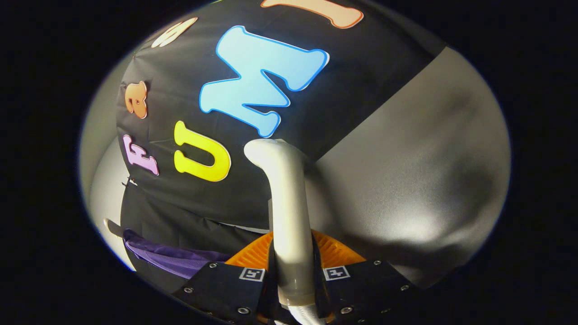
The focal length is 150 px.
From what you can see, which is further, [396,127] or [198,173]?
[198,173]

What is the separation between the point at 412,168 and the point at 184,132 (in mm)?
668

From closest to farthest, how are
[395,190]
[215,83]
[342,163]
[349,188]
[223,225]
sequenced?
1. [395,190]
2. [349,188]
3. [342,163]
4. [215,83]
5. [223,225]

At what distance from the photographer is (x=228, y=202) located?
716mm

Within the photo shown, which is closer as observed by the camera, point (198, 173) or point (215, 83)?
point (215, 83)

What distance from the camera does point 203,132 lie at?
0.468 m

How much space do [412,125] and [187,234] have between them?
128.5cm

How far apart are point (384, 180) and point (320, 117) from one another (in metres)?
0.349

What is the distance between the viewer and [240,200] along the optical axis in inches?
28.14

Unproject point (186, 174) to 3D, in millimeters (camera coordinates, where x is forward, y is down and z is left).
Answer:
(616, 34, 551)

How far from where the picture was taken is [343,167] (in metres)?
0.186

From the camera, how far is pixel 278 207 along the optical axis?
0.122 meters

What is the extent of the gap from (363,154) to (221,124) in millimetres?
460

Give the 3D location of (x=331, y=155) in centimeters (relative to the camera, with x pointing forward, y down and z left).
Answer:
(21.4, -2.2, -5.6)

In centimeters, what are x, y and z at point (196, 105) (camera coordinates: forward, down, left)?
(37.7, -24.3, 32.8)

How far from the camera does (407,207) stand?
0.099 metres

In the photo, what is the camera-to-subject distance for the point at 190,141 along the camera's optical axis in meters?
0.492

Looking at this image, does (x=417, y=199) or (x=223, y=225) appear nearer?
(x=417, y=199)

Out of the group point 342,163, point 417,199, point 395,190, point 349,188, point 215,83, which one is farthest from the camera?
point 215,83

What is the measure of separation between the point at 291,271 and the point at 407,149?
0.514 ft

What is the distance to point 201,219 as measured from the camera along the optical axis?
836 mm

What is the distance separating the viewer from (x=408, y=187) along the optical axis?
0.340 ft

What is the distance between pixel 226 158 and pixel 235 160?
0.037 meters
